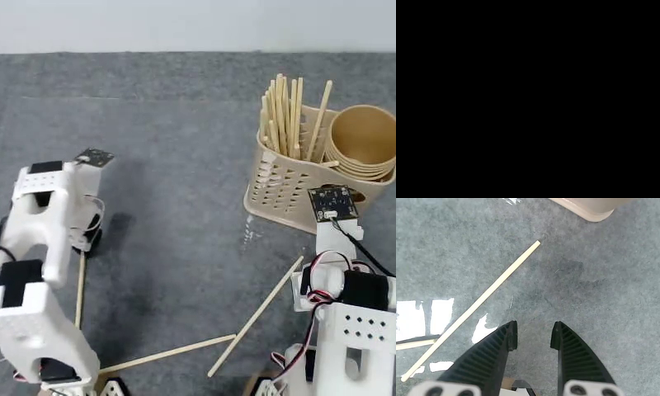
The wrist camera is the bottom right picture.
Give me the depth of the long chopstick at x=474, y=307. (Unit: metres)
Its depth is about 0.185 m.
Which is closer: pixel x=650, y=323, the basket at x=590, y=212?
The basket at x=590, y=212 is closer to the camera.
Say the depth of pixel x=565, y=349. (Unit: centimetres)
That's 10.2 cm.
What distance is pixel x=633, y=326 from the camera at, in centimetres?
Roughly 20.0 cm from the viewpoint.
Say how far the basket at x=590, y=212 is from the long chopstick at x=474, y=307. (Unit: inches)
Somewhere around 5.5 in.
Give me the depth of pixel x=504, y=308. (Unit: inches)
It's roughly 7.4 in from the lens.
